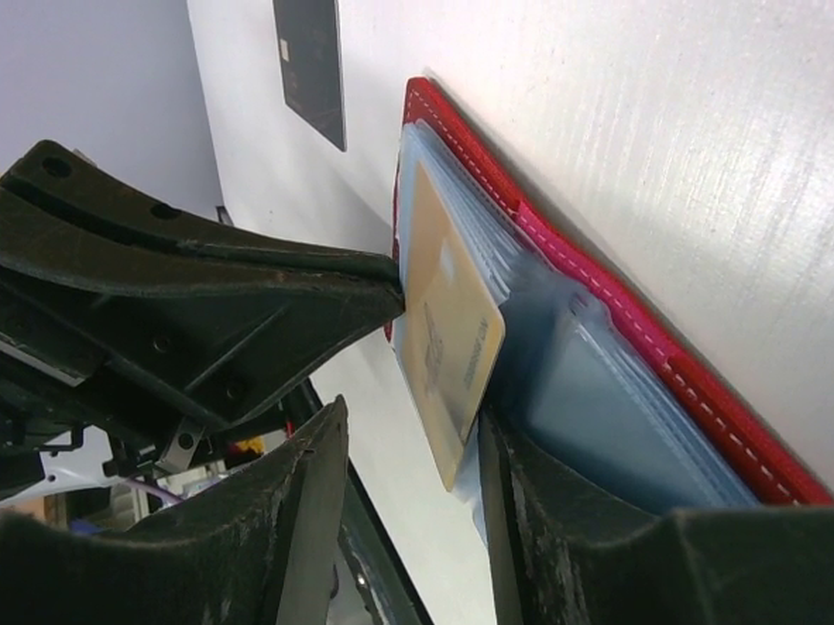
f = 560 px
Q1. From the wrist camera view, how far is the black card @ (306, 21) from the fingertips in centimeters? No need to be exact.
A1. 17

